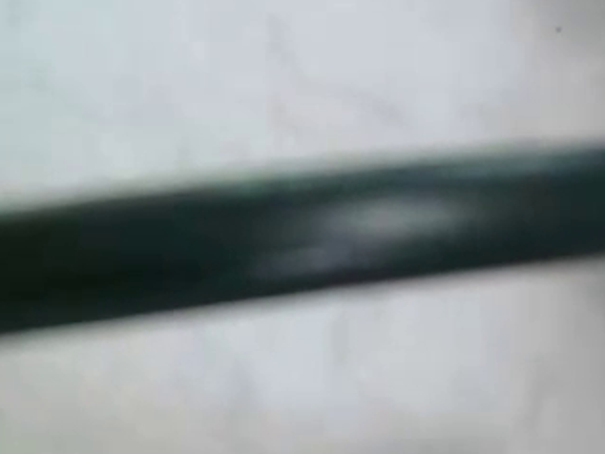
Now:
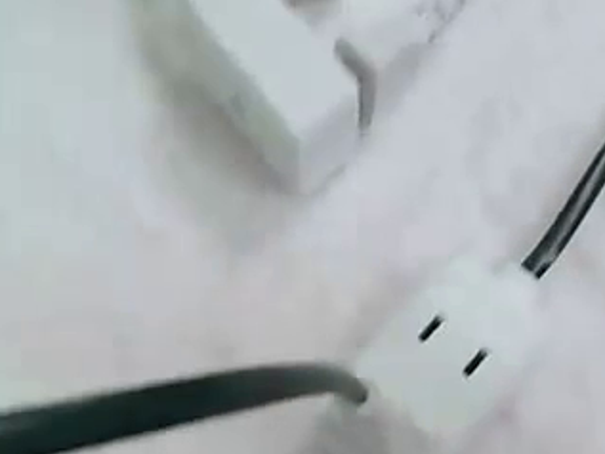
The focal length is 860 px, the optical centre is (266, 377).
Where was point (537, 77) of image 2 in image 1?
out of view
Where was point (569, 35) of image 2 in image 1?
out of view
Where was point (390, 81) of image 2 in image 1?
out of view
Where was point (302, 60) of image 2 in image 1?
out of view
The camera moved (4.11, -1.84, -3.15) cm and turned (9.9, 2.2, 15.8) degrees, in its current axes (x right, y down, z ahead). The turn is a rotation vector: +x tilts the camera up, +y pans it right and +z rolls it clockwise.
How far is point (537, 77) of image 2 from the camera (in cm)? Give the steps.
In image 1: out of view, so can't triangulate
Depth ≈ 21.5 cm
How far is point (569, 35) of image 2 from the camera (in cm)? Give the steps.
In image 1: out of view, so can't triangulate
Depth ≈ 21.6 cm
